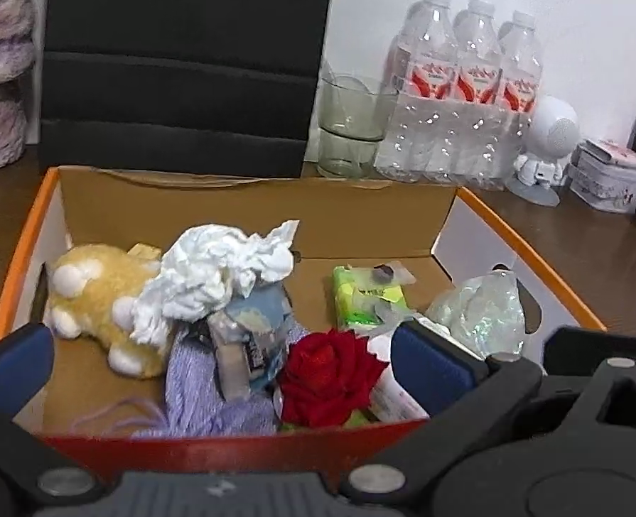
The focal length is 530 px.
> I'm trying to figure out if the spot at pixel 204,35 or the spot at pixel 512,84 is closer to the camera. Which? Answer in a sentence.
The spot at pixel 204,35 is closer to the camera.
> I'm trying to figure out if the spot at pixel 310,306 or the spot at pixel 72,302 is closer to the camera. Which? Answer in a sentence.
The spot at pixel 72,302 is closer to the camera.
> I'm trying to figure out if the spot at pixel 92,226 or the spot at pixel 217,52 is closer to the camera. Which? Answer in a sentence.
The spot at pixel 92,226 is closer to the camera.
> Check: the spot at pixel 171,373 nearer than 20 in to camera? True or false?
true
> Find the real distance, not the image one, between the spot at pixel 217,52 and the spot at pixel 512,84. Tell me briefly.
14.0 in or so.
